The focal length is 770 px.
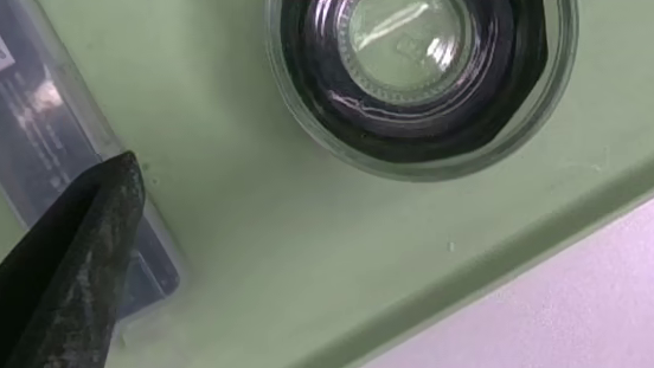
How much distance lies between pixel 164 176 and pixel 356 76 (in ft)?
0.220

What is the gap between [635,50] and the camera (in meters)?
0.235

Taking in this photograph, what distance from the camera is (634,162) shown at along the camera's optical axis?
0.788 ft

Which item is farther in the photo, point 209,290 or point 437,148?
point 209,290

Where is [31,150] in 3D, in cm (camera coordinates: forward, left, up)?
(22.4, 8.5, 0.9)

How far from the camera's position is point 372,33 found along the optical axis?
0.767ft

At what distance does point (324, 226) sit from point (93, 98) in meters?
0.080

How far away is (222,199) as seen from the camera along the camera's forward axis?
24.1 centimetres

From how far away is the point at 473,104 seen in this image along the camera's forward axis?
0.216 meters

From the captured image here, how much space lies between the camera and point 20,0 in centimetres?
21.9

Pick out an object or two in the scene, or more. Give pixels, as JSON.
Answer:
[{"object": "glass cup", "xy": [424, 18]}]

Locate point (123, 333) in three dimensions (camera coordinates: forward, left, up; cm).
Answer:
(24.7, 6.5, -4.8)

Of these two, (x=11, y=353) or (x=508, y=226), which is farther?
(x=508, y=226)

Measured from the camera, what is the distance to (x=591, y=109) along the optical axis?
237 mm

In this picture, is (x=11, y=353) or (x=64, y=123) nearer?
(x=11, y=353)

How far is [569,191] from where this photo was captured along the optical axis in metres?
0.241

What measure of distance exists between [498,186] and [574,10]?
71 millimetres

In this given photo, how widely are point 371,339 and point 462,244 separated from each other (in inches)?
1.68
